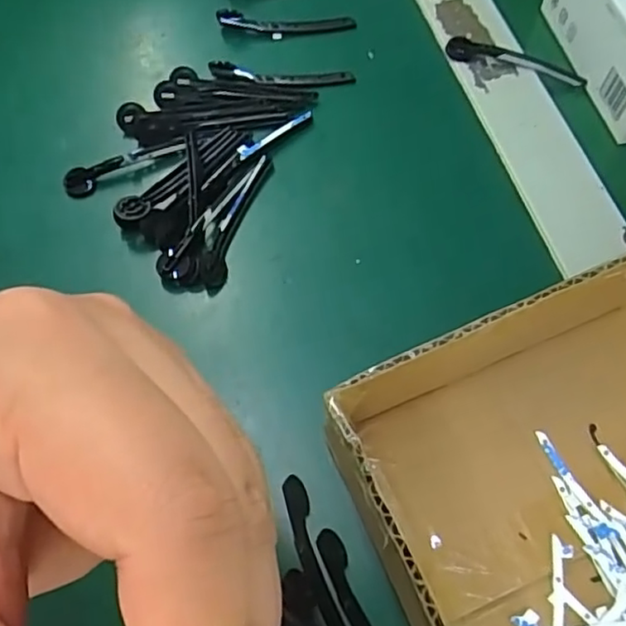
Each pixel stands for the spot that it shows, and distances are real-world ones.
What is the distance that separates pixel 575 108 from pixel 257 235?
19.3 cm

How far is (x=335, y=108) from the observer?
321 mm

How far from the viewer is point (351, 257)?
284 mm

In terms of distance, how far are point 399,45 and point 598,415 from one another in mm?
214

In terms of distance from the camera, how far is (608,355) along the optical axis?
25.3 centimetres

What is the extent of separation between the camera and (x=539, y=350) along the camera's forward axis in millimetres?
254

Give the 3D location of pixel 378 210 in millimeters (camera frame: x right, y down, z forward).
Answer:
(31, -48, 296)

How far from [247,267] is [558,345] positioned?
0.446 feet

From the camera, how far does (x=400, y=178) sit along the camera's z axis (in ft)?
1.001

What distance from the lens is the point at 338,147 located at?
31.1 cm

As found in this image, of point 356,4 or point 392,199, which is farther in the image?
point 356,4

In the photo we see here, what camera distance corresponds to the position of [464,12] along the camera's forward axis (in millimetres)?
347

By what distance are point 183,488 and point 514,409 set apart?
186mm

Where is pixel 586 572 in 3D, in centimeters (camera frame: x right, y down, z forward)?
(9.7, 9.2, 22.3)

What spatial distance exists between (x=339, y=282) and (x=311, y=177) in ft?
0.189

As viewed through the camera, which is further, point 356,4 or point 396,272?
point 356,4

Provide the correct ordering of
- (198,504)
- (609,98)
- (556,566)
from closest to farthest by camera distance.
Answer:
(198,504)
(556,566)
(609,98)

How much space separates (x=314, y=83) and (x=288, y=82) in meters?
0.013

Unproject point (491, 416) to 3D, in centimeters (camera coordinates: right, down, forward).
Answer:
(6.9, 4.0, 24.4)

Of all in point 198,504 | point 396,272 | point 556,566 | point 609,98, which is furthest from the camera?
point 609,98

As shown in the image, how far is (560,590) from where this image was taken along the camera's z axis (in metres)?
0.219

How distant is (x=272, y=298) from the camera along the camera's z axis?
0.276 m
